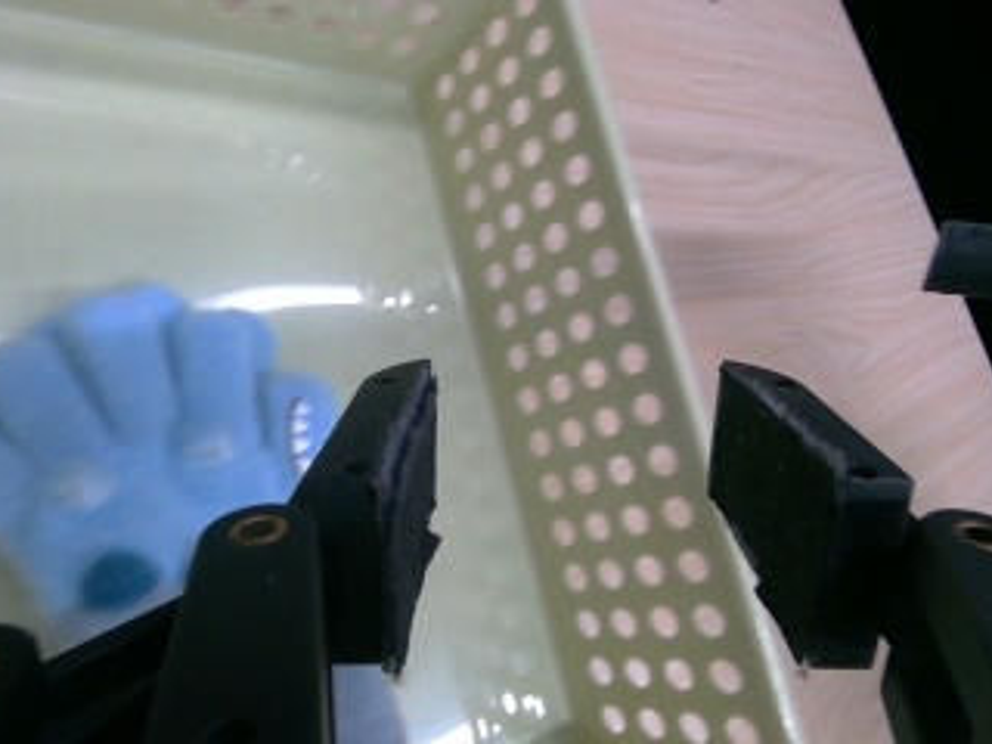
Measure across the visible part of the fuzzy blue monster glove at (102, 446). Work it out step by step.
Real size ~ 7.6 cm
Endpoints: (1, 548), (235, 314)
Apparent size = sqrt((235 - 1)**2 + (548 - 314)**2) = 331 px
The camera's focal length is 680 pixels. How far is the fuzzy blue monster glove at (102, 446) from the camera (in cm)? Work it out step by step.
Depth = focal length * real size / apparent size = 680 * 7.6 / 331 = 15.6 cm
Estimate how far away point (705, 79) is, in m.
0.41
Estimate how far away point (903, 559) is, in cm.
7.0
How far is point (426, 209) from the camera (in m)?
0.25
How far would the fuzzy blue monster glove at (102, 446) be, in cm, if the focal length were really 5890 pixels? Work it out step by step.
Depth = focal length * real size / apparent size = 5890 * 7.6 / 331 = 135.2 cm
